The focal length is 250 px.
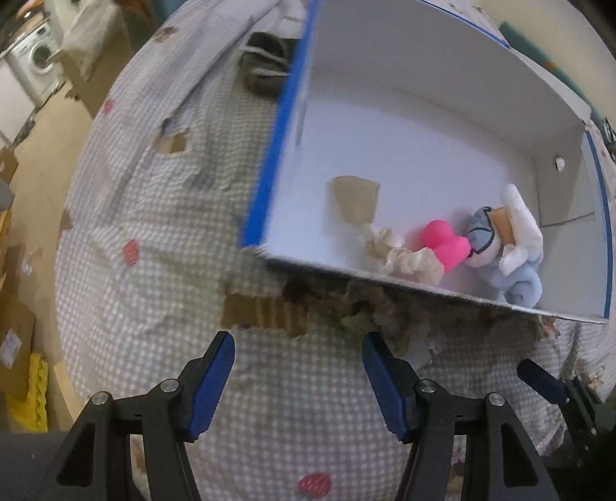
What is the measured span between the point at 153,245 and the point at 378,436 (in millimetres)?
227

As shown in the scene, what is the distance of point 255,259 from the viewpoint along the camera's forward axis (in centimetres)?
18.7

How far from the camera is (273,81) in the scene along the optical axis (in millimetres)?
247

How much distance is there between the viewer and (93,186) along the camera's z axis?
7.83 inches

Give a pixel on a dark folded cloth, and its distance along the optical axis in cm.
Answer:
(266, 70), 24.7 cm

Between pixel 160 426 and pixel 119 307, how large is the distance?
6.33 inches

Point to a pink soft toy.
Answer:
(445, 242)

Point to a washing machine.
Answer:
[37,58]

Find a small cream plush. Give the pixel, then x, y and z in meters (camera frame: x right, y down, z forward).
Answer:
(404, 260), at (0.068, 0.006, 0.171)

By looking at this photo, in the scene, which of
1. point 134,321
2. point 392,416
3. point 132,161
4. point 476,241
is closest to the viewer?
point 392,416

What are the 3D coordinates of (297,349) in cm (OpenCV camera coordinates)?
(-0.7, 7.0, 17.0)

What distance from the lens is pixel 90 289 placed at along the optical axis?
16.9 centimetres

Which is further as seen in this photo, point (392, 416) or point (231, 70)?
point (231, 70)

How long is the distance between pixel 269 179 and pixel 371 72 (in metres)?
0.225

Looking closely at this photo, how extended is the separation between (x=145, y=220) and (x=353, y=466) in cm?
26.0

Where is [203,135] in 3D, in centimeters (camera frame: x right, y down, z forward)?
(-10.7, -12.1, 23.0)

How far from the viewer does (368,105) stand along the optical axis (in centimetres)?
23.0

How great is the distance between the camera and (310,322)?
0.177m

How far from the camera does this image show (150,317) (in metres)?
0.165

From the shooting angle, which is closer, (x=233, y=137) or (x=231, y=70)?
(x=233, y=137)

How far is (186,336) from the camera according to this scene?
16.5cm

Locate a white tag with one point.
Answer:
(421, 352)
